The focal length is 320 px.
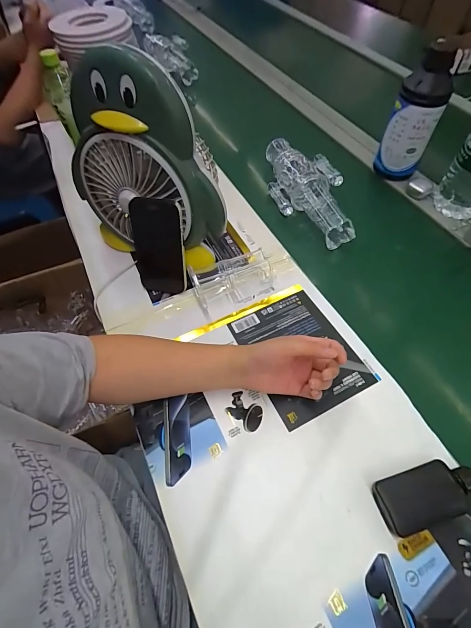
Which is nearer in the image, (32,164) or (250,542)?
(250,542)

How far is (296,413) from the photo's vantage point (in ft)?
1.388

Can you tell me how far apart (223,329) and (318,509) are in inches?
10.46

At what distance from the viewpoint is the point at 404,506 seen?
1.156 ft

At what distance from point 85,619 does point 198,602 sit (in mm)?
135

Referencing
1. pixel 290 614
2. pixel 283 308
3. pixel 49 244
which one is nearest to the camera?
pixel 290 614

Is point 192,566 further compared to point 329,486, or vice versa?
point 329,486

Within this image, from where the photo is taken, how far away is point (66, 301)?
807mm

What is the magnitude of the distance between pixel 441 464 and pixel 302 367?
0.191m

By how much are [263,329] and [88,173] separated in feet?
1.153

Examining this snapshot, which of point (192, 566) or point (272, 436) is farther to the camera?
point (272, 436)

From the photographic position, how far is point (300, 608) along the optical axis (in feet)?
1.055

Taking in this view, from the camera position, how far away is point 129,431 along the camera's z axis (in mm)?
555

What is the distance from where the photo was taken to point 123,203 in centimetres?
46.6

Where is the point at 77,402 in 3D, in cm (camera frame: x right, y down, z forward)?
(-18.8, 10.6, 38.3)

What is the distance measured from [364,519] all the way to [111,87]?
57.4cm

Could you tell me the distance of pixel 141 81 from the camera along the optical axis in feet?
1.186

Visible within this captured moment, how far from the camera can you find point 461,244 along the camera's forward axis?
605 mm

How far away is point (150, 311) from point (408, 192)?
56.9 cm

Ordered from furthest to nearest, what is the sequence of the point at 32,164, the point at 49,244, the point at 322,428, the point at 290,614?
1. the point at 49,244
2. the point at 32,164
3. the point at 322,428
4. the point at 290,614

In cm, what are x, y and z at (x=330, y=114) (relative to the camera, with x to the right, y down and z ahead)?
(28.2, -59.2, 95.3)

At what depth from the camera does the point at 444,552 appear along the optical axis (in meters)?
0.339

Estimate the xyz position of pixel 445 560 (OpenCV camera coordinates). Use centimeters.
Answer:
(22.1, 25.9, 33.8)
